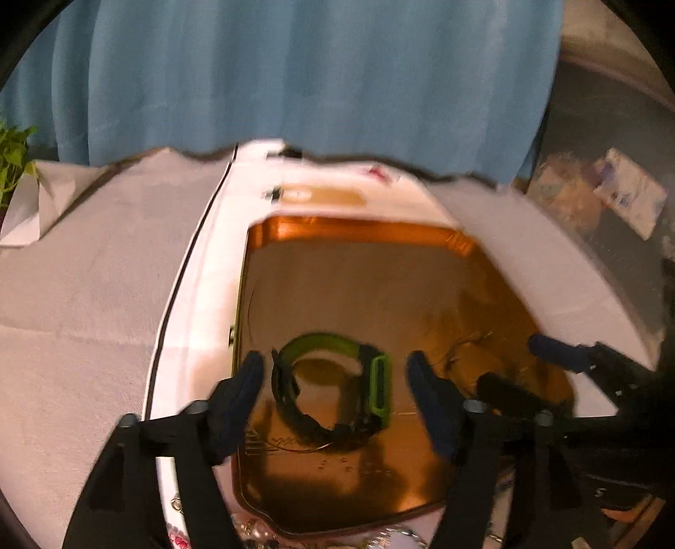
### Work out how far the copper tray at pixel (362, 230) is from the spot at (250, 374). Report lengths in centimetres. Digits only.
21.0

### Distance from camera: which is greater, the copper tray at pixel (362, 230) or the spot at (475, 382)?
copper tray at pixel (362, 230)

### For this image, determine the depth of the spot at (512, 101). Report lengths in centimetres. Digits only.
32.6

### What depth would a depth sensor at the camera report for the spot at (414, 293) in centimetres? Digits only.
22.3

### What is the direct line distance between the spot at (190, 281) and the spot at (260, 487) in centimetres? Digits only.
16.6

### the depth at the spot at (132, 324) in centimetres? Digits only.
15.6

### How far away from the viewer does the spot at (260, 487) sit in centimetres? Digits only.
10.2

